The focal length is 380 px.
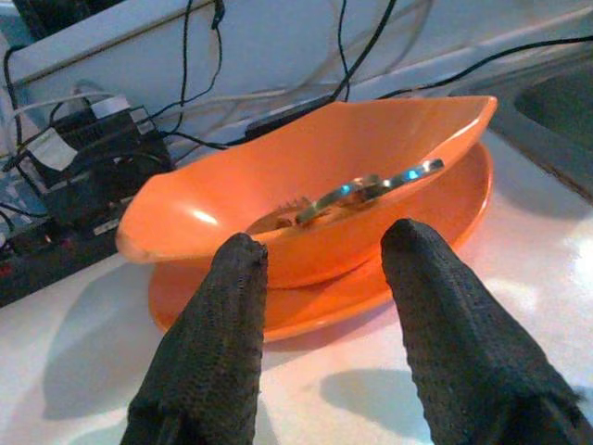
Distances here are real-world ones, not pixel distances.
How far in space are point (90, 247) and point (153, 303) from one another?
0.645 ft

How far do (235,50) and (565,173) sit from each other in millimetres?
440

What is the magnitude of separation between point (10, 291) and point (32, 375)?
0.158 m

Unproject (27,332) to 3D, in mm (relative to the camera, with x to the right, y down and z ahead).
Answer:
(-200, 80, 271)

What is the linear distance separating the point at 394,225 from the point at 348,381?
77 millimetres

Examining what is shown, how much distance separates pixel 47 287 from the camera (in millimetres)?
342

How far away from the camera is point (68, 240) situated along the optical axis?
34.8 cm

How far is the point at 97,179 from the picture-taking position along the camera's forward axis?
13.89 inches

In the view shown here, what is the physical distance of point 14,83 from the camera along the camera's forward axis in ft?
1.883

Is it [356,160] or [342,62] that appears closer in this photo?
[356,160]

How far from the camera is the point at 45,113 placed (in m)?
0.593

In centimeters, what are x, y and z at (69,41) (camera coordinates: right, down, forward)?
(-33.7, -26.8, 53.7)

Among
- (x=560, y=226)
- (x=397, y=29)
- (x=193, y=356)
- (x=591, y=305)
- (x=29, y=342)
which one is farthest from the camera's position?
(x=397, y=29)

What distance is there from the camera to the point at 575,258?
15.9 cm

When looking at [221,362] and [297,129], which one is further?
[297,129]

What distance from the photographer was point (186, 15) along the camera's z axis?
0.491 metres

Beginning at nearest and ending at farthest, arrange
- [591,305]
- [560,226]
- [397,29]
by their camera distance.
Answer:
[591,305] → [560,226] → [397,29]

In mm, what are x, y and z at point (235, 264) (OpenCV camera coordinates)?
(-14, 9, 82)

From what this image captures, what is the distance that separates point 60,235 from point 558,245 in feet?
1.285

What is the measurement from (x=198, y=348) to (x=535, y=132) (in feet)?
1.016

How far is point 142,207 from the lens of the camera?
0.738 ft

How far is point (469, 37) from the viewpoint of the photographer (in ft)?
1.579
